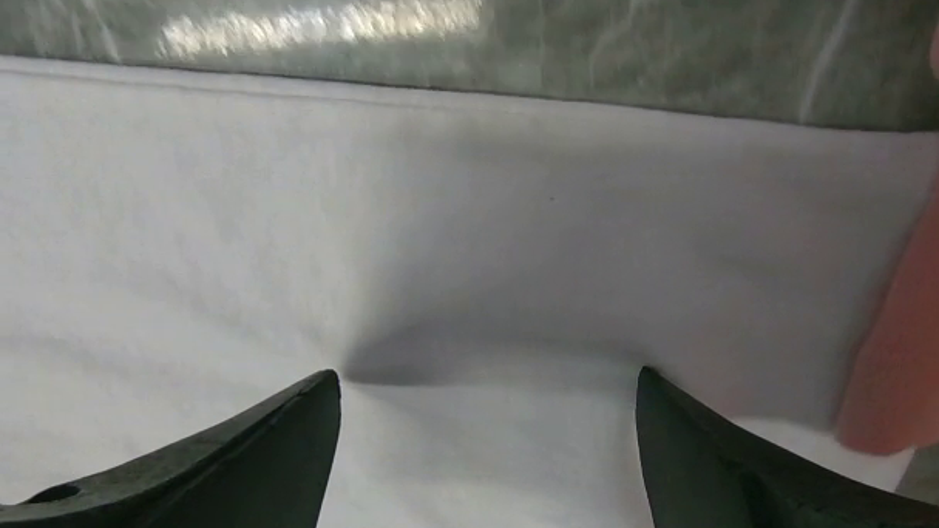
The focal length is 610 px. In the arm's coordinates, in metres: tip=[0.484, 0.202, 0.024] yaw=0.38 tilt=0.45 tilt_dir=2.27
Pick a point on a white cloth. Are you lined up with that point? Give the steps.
White cloth: at (218, 240)
Spot straight below the gripper: (489, 371)
Gap right in the picture: about -0.067 m
Gap up in the picture: about 0.033 m
Picture right, in the arm's axes = (cos(yaw), sin(yaw)) = (cos(0.38), sin(0.38)) = (0.929, 0.371)
Picture up, in the arm's axes = (-sin(yaw), cos(yaw)) = (-0.371, 0.929)
Move = gap right * picture right + gap up * picture up = -0.067 * (0.929, 0.371) + 0.033 * (-0.371, 0.929) = (-0.074, 0.006) m
Target = tip + move = (0.484, 0.202) + (-0.074, 0.006) = (0.410, 0.208) m
Length of the move = sqrt((-0.074)^2 + 0.006^2) = 0.074 m
Lined up (within 0.02 m)? 0.074 >= 0.02, so no
